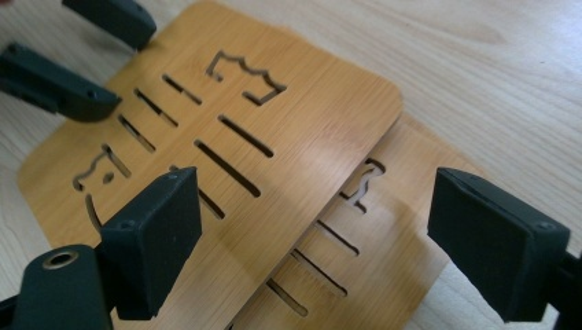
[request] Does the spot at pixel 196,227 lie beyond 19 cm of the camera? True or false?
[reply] False.
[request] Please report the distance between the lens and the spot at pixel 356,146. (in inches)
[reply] I'd estimate 4.9 in.
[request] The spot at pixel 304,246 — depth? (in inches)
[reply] Maybe 4.7 in.
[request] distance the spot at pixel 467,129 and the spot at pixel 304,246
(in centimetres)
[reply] approx 9.1 cm
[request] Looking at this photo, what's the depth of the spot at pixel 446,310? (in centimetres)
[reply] It's roughly 11.3 cm from the lens.
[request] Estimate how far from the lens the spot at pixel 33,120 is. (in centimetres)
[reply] It's about 16.7 cm away.
